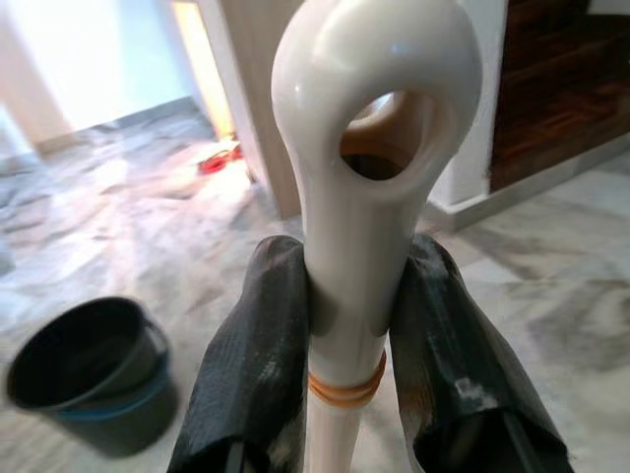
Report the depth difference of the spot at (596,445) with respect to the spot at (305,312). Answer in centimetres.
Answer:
71.2
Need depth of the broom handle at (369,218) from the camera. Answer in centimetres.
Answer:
6.6
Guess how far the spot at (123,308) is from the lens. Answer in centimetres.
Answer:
92.3
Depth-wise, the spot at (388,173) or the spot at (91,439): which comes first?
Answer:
spot at (388,173)
